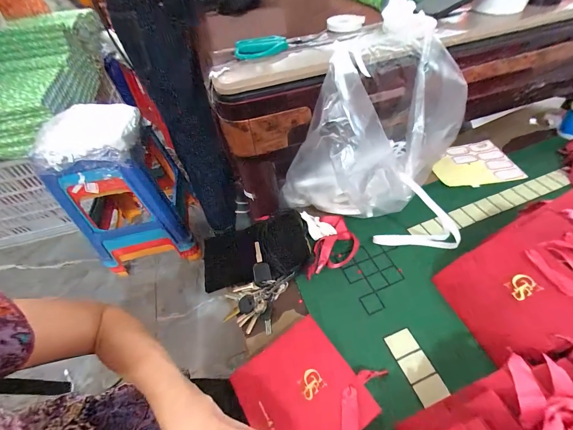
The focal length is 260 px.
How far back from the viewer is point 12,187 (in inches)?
40.16

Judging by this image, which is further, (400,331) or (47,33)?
(47,33)

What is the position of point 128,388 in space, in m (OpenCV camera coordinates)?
(-0.262, 0.287, 0.434)

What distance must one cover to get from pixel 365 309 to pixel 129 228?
873mm

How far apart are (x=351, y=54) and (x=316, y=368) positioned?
44.6 cm

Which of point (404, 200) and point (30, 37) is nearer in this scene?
point (404, 200)

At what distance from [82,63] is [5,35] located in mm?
320

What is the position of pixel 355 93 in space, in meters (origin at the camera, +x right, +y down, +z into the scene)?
(0.084, -0.148, 0.318)

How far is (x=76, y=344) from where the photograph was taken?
31.3 cm

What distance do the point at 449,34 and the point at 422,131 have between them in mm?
201

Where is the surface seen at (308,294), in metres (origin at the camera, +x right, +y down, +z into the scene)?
(0.037, 0.132, 0.435)

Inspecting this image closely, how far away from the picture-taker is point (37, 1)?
163.7cm

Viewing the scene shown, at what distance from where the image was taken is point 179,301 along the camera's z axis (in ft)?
3.20

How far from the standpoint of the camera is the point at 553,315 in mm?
319

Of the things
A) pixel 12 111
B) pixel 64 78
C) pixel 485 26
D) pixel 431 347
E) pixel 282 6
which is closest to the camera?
pixel 431 347

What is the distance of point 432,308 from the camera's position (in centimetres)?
39.9

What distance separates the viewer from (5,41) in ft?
3.80

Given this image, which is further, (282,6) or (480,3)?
(282,6)

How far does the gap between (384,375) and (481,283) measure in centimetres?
19.2

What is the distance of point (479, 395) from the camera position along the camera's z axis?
269 mm

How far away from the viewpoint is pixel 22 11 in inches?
64.44

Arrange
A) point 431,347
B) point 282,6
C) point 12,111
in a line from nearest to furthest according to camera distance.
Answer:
point 431,347, point 282,6, point 12,111

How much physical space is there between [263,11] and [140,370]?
711 mm
